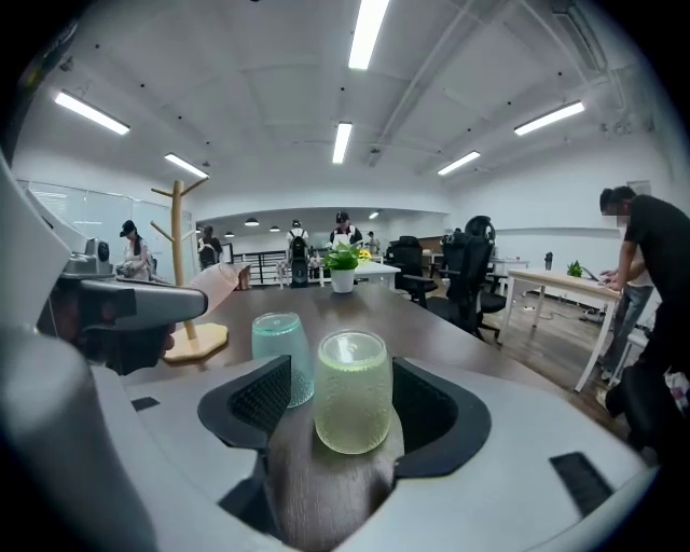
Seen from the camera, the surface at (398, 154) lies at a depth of 346.9 centimeters.
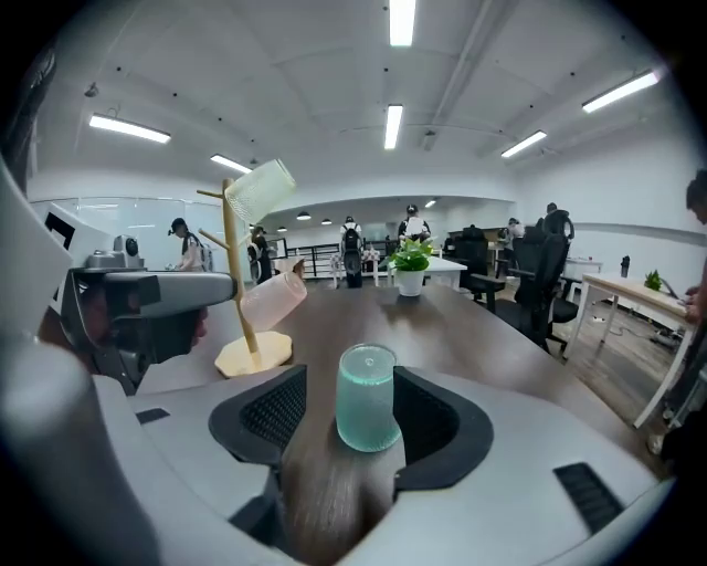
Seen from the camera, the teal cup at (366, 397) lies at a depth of 11.8 centimeters.
